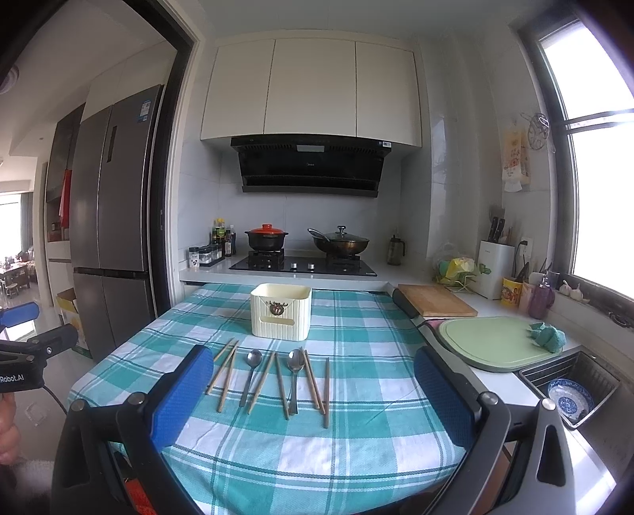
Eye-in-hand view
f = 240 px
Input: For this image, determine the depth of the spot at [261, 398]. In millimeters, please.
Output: 423 mm
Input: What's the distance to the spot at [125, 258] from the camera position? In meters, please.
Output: 1.047 m
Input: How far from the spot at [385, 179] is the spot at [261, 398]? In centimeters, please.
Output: 156.2 cm
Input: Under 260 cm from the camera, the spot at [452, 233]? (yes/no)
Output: yes
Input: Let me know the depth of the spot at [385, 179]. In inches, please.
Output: 61.0 in
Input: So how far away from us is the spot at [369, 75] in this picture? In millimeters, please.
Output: 1043 mm
